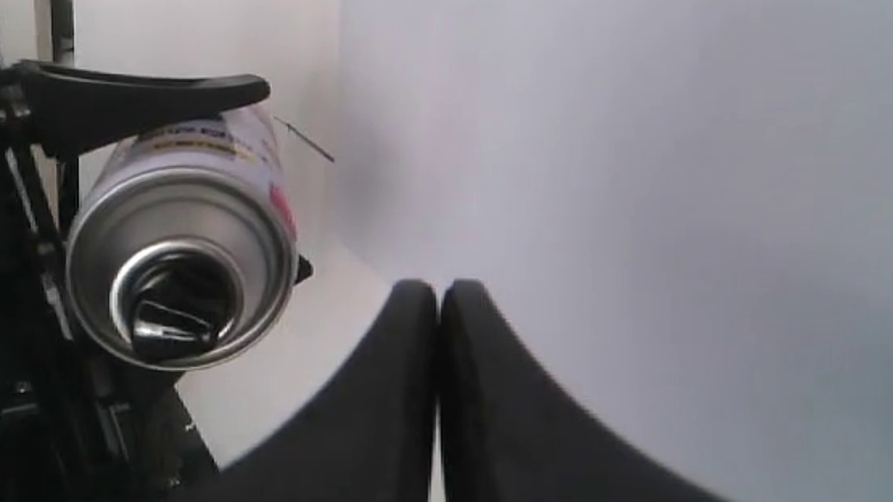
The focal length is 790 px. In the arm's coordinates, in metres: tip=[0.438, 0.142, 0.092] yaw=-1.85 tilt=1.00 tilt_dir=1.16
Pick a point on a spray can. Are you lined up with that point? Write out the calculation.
Spray can: at (182, 258)
Spot straight below the gripper: (830, 254)
Offset right in the picture ≈ -0.101 m
Offset up in the picture ≈ -0.013 m
Picture right, in the arm's axes = (cos(yaw), sin(yaw)) = (cos(-1.85), sin(-1.85)) = (-0.276, -0.961)
Picture up, in the arm's axes = (-sin(yaw), cos(yaw)) = (0.961, -0.276)
Move = offset right * picture right + offset up * picture up = -0.101 * (-0.276, -0.961) + (-0.013) * (0.961, -0.276) = (0.015, 0.101) m
New position = tip + move = (0.438, 0.142) + (0.015, 0.101) = (0.453, 0.243) m
Length of the move = sqrt(0.015^2 + 0.101^2) = 0.102 m
Lined up (within 0.02 m)? 0.102 >= 0.02, so no
